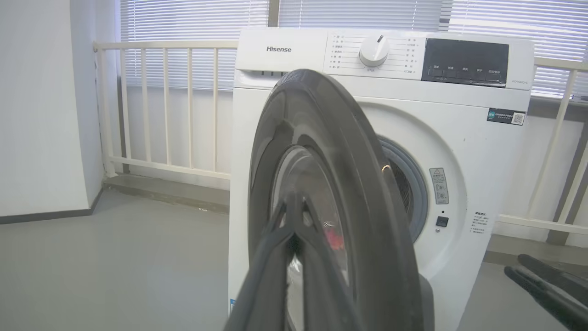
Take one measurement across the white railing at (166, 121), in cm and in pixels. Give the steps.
Physical size ≈ 83.1 cm
Edges: (166, 41), (166, 169)
Size in pixels = 169 - 41 = 128 px
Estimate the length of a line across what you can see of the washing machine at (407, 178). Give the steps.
Physical size ≈ 57.1 cm
Edges: (231, 163), (507, 187)
Size in pixels = √((507 - 231)² + (187 - 163)²) = 277 px
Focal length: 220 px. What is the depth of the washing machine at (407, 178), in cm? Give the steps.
Distance from the camera = focal length · physical size / size in pixels = 220 · 57.1 / 277 = 45.4 cm
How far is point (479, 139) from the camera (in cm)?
41.4
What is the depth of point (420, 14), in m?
1.090
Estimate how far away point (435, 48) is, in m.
0.401
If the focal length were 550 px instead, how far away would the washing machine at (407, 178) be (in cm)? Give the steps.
Distance from the camera = focal length · physical size / size in pixels = 550 · 57.1 / 277 = 113.4 cm
